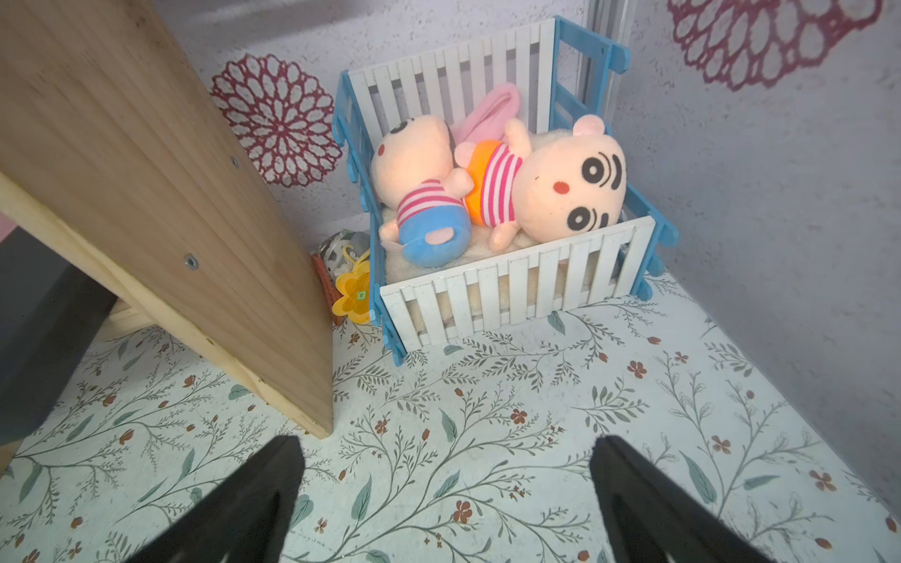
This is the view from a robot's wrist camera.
Operator: Ignoring left-right and up-down, how far ahead of the fingers along the gripper's pointing direction is the small yellow flower toy near (352, 282), in centimeters? Answer in JSON.
Robot: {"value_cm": 27.4}
Operator: Side of the small yellow flower toy near (352, 282) with respect to the end effector: left or right? Answer in JSON.
Robot: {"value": "left"}
